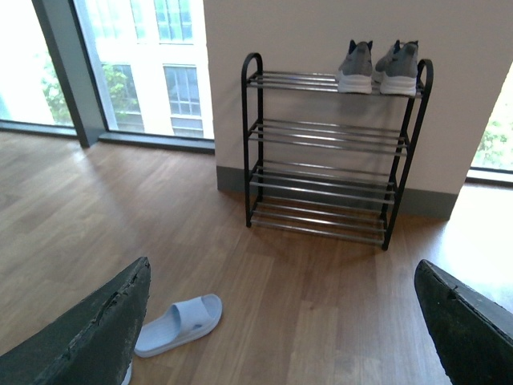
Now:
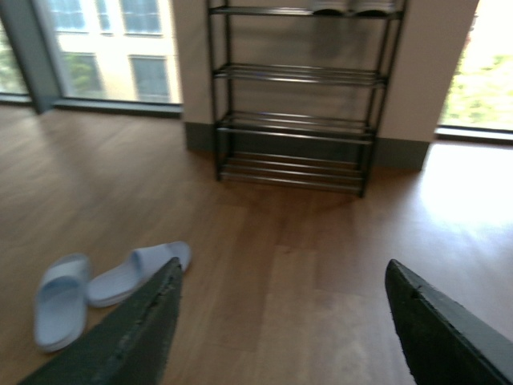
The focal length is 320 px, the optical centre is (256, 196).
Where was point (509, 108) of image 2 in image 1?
out of view
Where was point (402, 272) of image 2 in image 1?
on the gripper
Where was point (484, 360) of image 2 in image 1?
on the gripper
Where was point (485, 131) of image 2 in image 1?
out of view
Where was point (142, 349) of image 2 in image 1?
on the gripper
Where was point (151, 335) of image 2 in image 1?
on the gripper
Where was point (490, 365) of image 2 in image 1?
on the gripper
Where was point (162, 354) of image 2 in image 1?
on the gripper
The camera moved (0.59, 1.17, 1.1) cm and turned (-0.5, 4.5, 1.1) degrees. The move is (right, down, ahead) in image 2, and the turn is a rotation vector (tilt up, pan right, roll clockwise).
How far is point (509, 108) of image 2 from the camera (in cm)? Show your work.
Same point in image 1: out of view, so can't triangulate
Estimated depth ≈ 132.7 cm
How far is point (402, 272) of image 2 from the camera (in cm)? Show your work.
Same point in image 1: it moves with the camera, so can't triangulate
Estimated depth ≈ 9.0 cm
